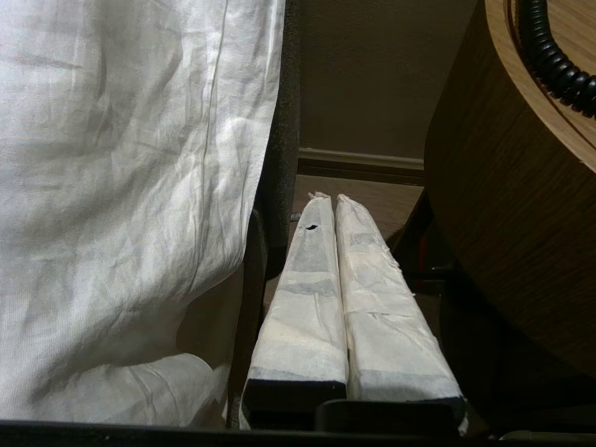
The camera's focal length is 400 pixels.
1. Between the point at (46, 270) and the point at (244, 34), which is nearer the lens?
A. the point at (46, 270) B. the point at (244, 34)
A. the point at (46, 270)
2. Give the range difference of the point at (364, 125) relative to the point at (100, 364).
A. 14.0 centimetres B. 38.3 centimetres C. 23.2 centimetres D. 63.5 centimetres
D. 63.5 centimetres
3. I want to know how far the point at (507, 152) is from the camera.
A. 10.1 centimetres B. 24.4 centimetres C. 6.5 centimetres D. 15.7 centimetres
B. 24.4 centimetres
